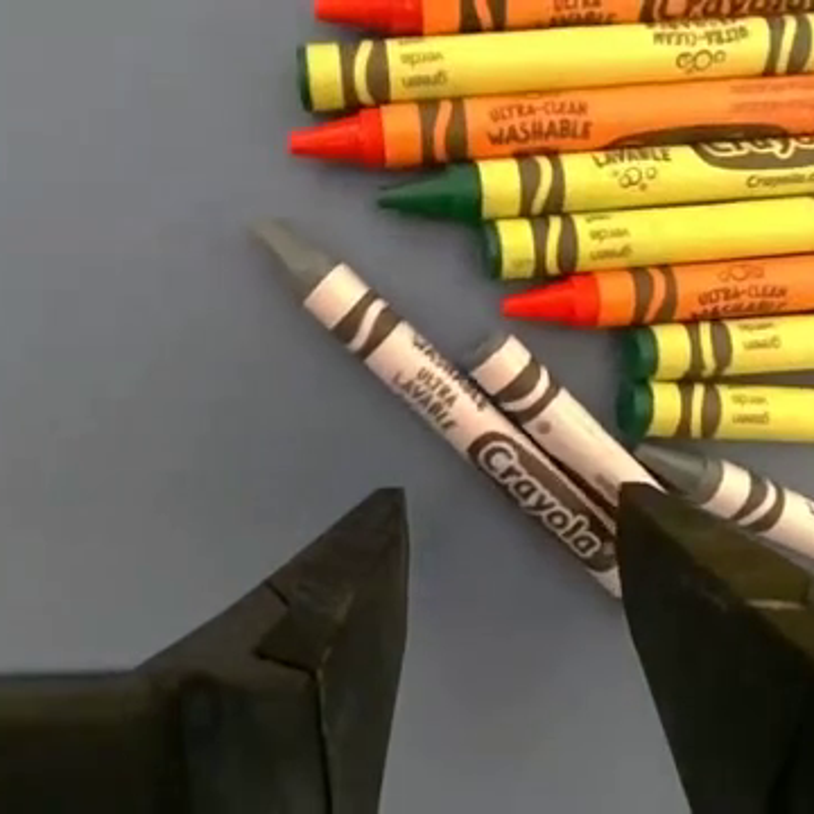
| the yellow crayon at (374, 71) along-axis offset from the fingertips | 1.3 centimetres |
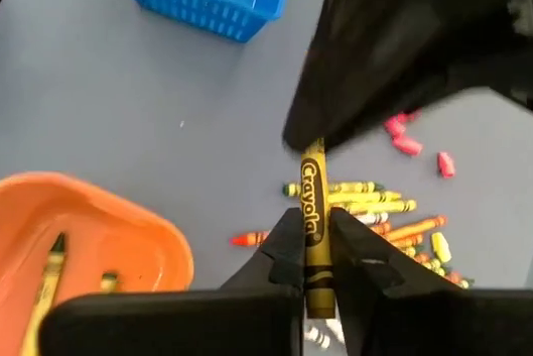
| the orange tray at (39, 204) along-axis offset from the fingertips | 7.0 centimetres |
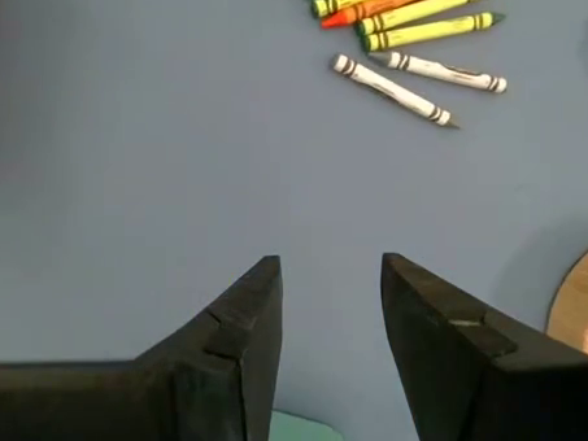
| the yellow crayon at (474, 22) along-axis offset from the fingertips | 17.3 centimetres |
